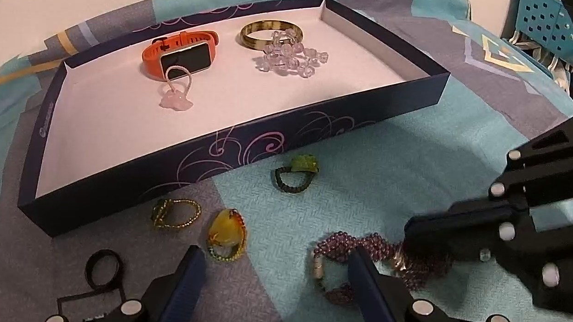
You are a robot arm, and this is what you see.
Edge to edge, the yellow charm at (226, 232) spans 18 mm.
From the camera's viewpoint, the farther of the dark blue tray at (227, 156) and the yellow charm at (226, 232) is the dark blue tray.
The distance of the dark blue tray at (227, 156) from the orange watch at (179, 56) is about 113 mm.
